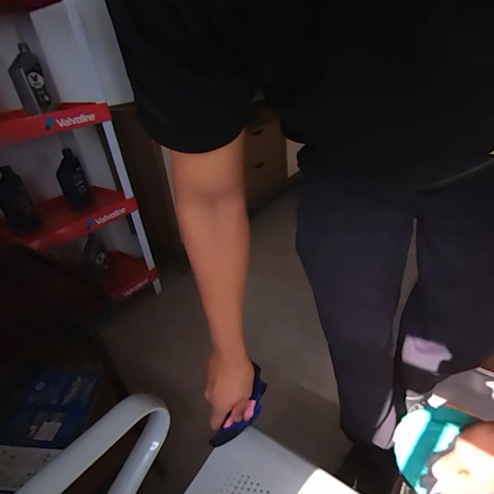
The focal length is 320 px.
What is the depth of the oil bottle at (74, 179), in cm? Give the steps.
Edge pixels: (62, 150), (85, 209)
True size ≈ 26.2 cm
Size in the image = √((85 - 62)² + (209 - 150)²) = 63 px
Distance from the camera = focal length · true size / size in the image = 320 · 26.2 / 63 = 133.1 cm
